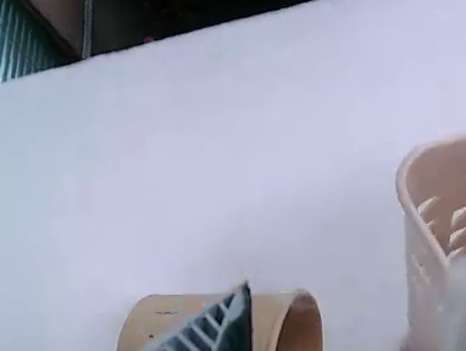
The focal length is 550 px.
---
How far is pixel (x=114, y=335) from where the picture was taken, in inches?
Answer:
Roughly 12.7 inches from the viewpoint.
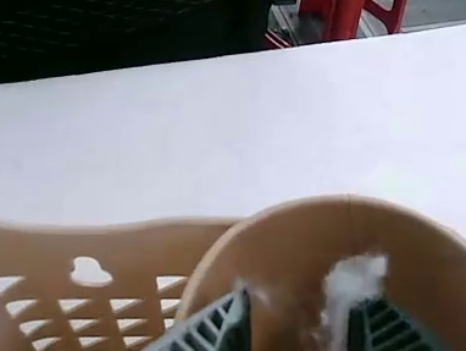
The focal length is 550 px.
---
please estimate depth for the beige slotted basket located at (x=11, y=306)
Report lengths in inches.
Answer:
Somewhere near 7.2 inches.
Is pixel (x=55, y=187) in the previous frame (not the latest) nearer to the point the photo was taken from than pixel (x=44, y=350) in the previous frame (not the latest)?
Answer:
no
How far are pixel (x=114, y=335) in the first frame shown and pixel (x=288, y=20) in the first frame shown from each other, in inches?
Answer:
I get 10.1 inches.
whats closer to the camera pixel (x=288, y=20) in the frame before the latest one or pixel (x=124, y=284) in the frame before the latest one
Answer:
Pretty sure it's pixel (x=124, y=284) in the frame before the latest one.
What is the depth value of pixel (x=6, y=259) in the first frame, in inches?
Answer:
14.6 inches.
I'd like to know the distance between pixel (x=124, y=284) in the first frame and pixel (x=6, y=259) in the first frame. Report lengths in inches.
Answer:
The distance is about 3.5 inches.
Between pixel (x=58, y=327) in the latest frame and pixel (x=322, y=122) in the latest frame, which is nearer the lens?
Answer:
Pixel (x=58, y=327) in the latest frame.
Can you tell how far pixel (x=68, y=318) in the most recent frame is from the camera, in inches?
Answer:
7.4 inches from the camera.
